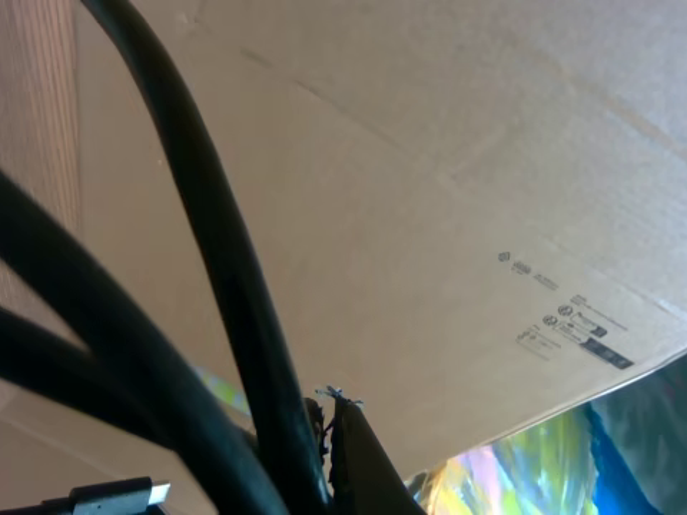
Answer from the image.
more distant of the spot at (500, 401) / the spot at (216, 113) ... the spot at (500, 401)
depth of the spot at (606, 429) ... 132.9 centimetres
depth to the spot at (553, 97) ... 38.0 centimetres
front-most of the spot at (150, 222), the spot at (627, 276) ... the spot at (627, 276)
